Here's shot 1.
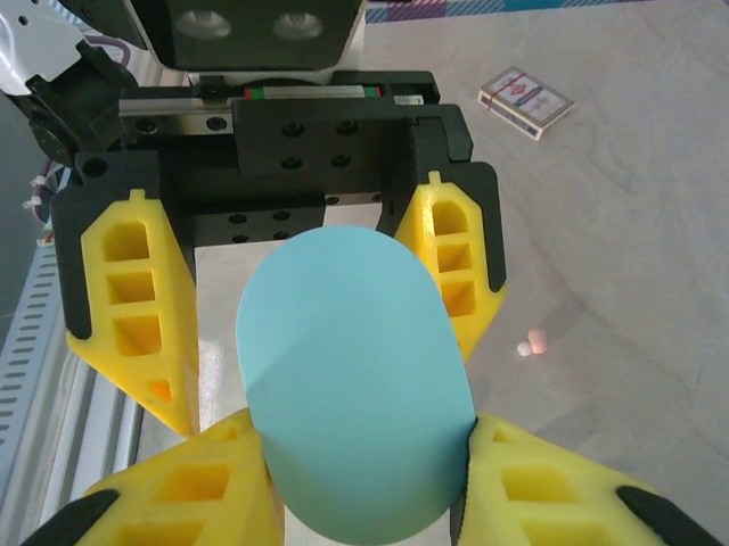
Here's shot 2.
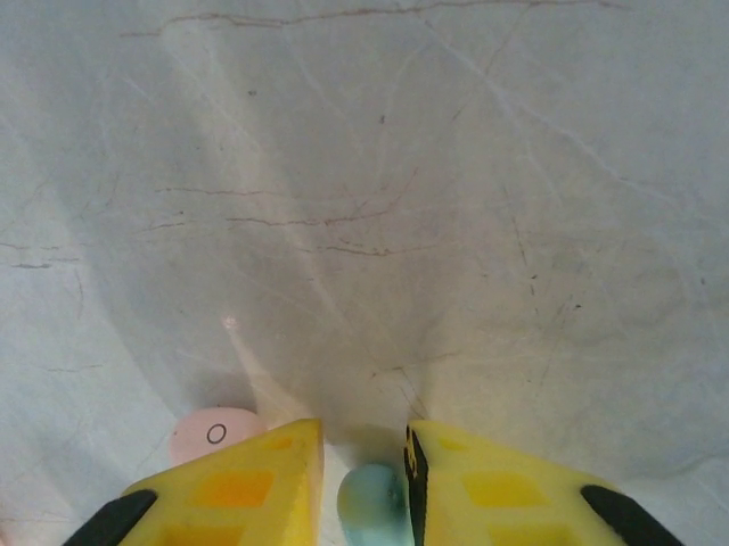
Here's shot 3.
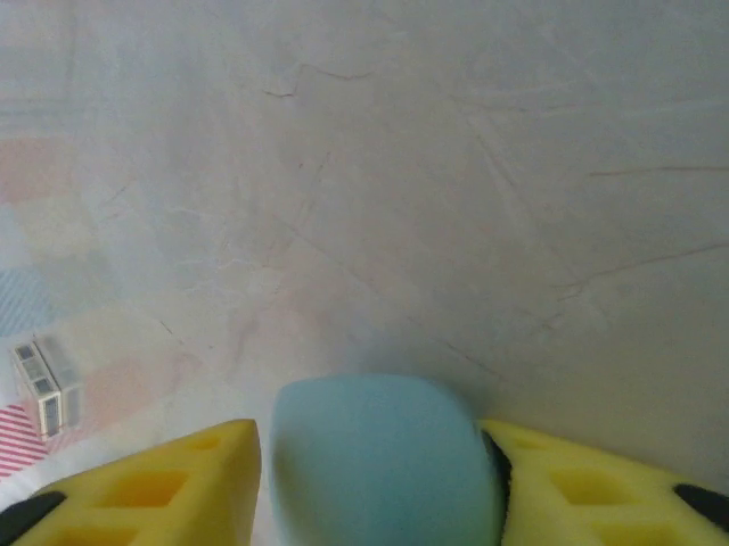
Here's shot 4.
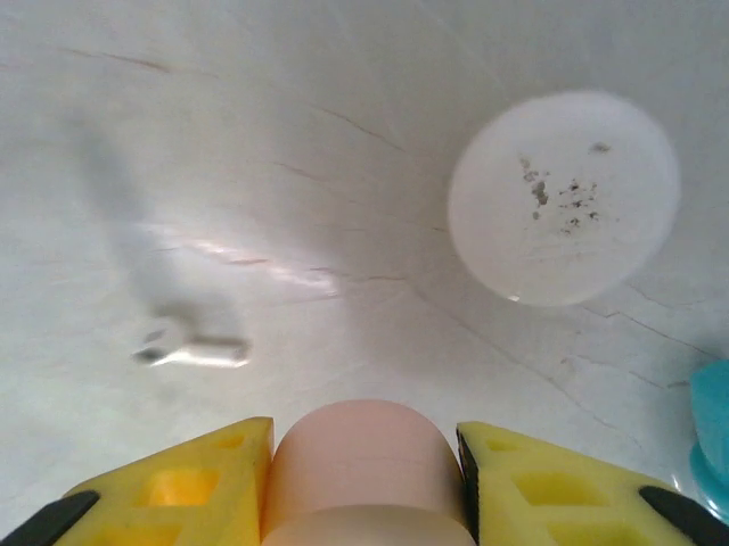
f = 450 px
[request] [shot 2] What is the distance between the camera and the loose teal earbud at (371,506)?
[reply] about 3.5 inches
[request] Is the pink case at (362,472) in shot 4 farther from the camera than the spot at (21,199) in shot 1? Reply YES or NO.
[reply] NO
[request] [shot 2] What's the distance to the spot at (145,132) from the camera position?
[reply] about 3.1 inches
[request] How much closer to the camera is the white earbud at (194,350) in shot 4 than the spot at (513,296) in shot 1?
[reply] 9.9 inches
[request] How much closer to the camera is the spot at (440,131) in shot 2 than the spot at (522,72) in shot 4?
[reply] 1.3 inches
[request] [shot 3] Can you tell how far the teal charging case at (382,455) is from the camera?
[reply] about 2.9 inches
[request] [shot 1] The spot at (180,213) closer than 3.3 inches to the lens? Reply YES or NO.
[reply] NO
